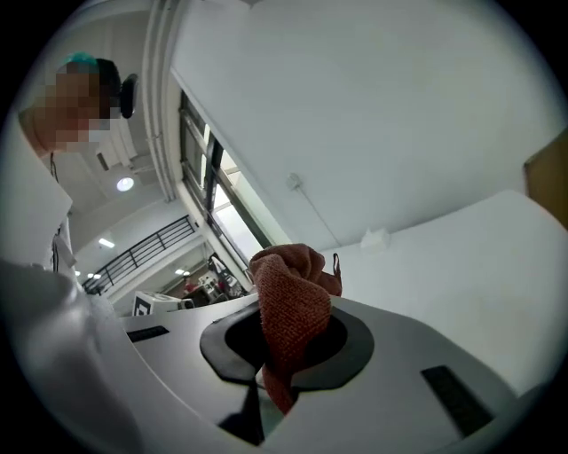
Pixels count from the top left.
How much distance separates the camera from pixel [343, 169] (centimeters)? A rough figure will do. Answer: Relative to the camera, pixel [343, 169] sits at a depth of 58 cm.
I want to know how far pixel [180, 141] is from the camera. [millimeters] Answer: The range from the camera to pixel [180, 141] is 2559 mm.
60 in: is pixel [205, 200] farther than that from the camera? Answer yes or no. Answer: Yes
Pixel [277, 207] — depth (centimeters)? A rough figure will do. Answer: Looking through the camera, pixel [277, 207] is about 101 cm away.
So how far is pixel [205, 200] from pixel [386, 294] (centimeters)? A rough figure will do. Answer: The Euclidean distance from pixel [205, 200] to pixel [386, 294] measures 334 cm.
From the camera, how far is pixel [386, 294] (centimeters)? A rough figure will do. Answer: From the lens, pixel [386, 294] is about 28 cm away.
